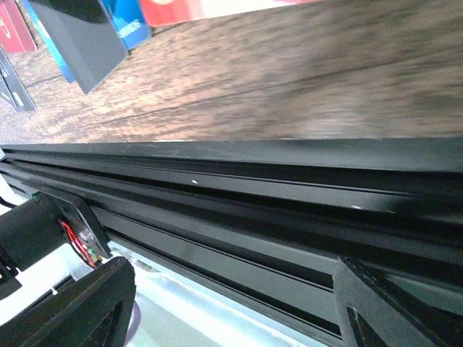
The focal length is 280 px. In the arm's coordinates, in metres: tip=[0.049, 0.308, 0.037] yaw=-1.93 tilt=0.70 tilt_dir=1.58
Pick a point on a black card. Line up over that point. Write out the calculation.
Black card: pixel (81, 29)
Going straight down, the gripper lands at: (296, 204)
Offset right in the picture ≈ -0.102 m
Offset up in the picture ≈ 0.060 m
Picture right, in the arm's axes = (cos(yaw), sin(yaw)) = (cos(-1.93), sin(-1.93)) = (-0.352, -0.936)
Picture up, in the arm's axes = (-sin(yaw), cos(yaw)) = (0.936, -0.352)
Move = offset right × picture right + offset up × picture up = -0.102 × (-0.352, -0.936) + 0.060 × (0.936, -0.352) = (0.092, 0.074) m
New position = tip + move = (0.049, 0.308) + (0.092, 0.074) = (0.141, 0.382) m
Distance to move = √(0.092² + 0.074²) = 0.118 m
Lined up before moving (within 0.02 m)? 0.118 ≥ 0.02, so no
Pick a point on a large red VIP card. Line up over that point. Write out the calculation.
Large red VIP card: pixel (17, 40)
Going straight down, the gripper lands at: (296, 204)
Offset right in the picture ≈ -0.182 m
Offset up in the picture ≈ 0.045 m
Picture right, in the arm's axes = (cos(yaw), sin(yaw)) = (cos(-1.93), sin(-1.93)) = (-0.352, -0.936)
Picture up, in the arm's axes = (-sin(yaw), cos(yaw)) = (0.936, -0.352)
Move = offset right × picture right + offset up × picture up = -0.182 × (-0.352, -0.936) + 0.045 × (0.936, -0.352) = (0.106, 0.155) m
New position = tip + move = (0.049, 0.308) + (0.106, 0.155) = (0.155, 0.463) m
Distance to move = √(0.106² + 0.155²) = 0.188 m
Lined up before moving (within 0.02 m)? 0.188 ≥ 0.02, so no
